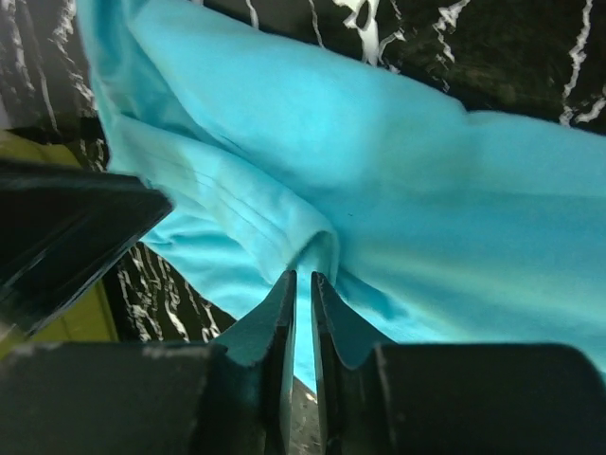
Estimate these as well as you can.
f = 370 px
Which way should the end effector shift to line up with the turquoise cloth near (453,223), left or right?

Right.

